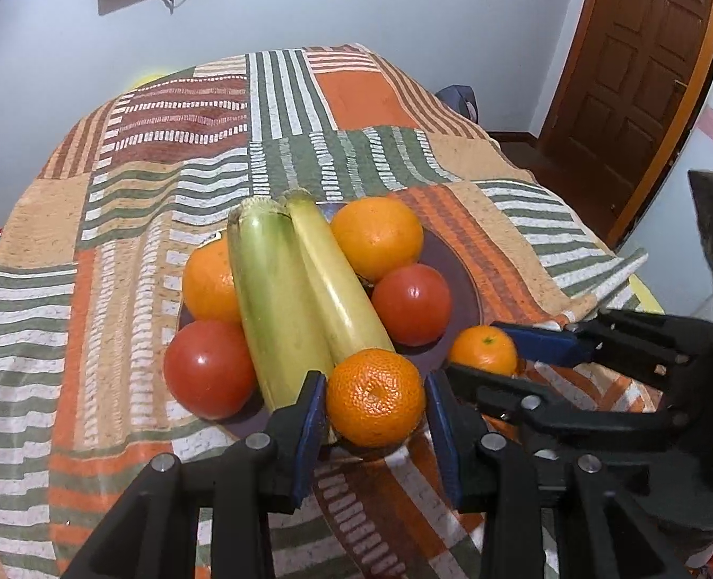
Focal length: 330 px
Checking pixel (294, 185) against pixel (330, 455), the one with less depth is pixel (330, 455).
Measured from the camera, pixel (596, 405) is 16.1 centimetres away.
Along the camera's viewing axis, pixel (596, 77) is 118.5 centimetres out.
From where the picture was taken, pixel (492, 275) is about 23.3 centimetres away.
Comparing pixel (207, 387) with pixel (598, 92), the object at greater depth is pixel (598, 92).
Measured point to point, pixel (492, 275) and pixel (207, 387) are 20.7 centimetres apart.
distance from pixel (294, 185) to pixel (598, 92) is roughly 199.8 centimetres
